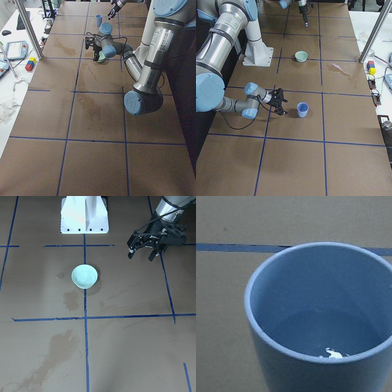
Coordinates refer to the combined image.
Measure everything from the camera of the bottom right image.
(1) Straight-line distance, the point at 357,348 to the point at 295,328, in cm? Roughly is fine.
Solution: 4cm
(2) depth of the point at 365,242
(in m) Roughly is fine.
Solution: 0.38m
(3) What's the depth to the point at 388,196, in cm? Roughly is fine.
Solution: 43cm
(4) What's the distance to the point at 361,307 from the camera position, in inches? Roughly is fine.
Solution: 9in
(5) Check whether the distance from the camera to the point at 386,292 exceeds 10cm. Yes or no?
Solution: Yes
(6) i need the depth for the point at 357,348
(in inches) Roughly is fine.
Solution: 10in
